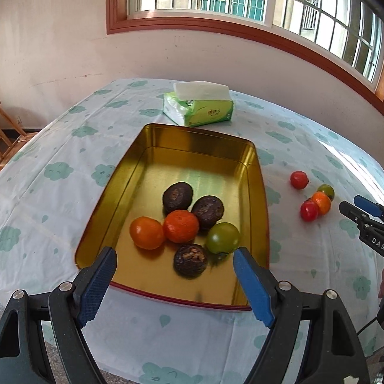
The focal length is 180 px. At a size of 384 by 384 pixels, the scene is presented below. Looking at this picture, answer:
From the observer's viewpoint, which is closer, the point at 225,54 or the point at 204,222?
the point at 204,222

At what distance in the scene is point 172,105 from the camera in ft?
1.134

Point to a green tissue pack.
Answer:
(199,106)

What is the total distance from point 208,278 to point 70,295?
0.491 feet

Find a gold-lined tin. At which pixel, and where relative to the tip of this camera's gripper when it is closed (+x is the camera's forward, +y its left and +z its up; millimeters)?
[199, 141], offset (159, -26, 121)

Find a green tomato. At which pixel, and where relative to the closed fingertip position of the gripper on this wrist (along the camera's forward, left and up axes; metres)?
[222, 237], offset (0.052, -0.044, -0.006)

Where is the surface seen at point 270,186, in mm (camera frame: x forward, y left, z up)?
(282, -130, 10)

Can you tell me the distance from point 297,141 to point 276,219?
0.277 meters

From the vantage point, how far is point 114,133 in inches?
13.03

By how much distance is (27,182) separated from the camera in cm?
22.8

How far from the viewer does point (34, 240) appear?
0.558 ft

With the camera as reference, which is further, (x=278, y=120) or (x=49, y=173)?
(x=278, y=120)

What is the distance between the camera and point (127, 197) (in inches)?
9.20

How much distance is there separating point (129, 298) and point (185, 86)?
14.14 inches

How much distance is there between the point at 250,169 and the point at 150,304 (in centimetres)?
23.2

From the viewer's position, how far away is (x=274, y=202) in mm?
261

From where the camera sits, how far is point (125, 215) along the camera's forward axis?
0.708 feet

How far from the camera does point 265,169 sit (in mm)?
308

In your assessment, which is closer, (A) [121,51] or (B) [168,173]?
(B) [168,173]

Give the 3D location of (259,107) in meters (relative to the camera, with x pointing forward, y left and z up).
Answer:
(0.503, -0.215, 0.265)
